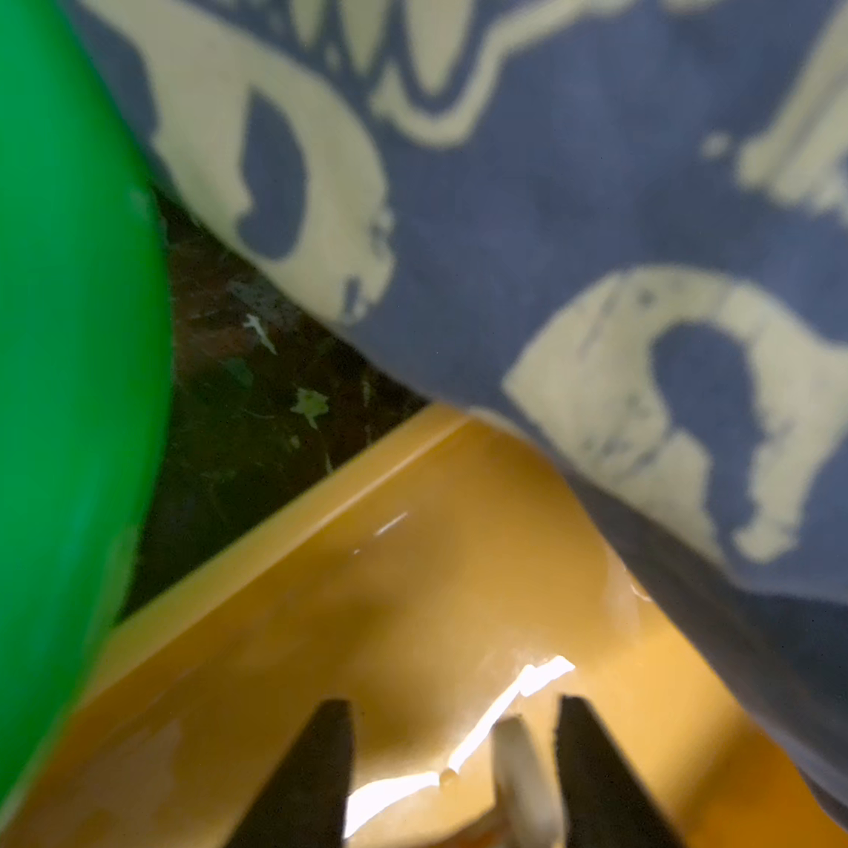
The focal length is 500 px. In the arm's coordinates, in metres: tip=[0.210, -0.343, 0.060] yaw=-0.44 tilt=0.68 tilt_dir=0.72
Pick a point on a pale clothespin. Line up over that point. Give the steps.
Pale clothespin: at (520, 778)
Going straight down, the gripper lands at: (404, 665)
Error right in the picture: about 0.009 m
Error up in the picture: about -0.006 m
Picture right, in the arm's axes = (cos(yaw), sin(yaw)) = (cos(-0.44), sin(-0.44)) = (0.905, -0.426)
Picture up, in the arm's axes = (-sin(yaw), cos(yaw)) = (0.426, 0.905)
Move = error right * picture right + error up * picture up = 0.009 * (0.905, -0.426) + (-0.006) * (0.426, 0.905) = (0.006, -0.009) m
Goal = tip + move = (0.210, -0.343) + (0.006, -0.009) = (0.216, -0.352) m
Length of the move = sqrt(0.006^2 + (-0.009)^2) = 0.011 m
Lined up to begin with (within 0.02 m)? 0.011 < 0.02, so yes
